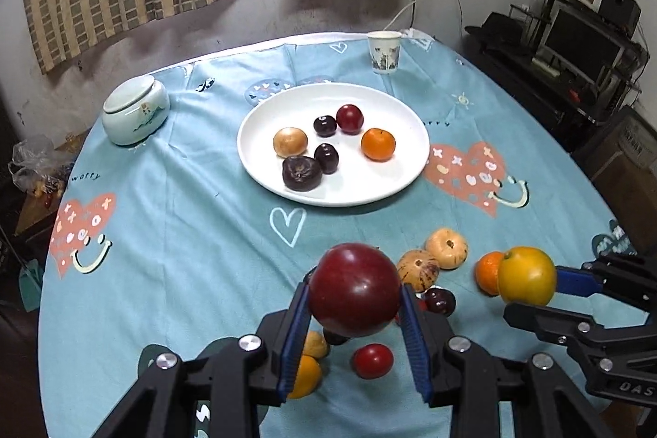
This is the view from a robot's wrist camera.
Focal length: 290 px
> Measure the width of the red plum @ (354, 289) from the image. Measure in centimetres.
Just about 3.7 centimetres.
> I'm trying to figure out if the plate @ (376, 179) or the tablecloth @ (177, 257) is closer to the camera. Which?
The closer one is the tablecloth.
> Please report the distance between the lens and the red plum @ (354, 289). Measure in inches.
I'd say 4.0 inches.
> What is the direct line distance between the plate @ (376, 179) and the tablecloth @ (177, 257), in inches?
Looks like 10.0 inches.
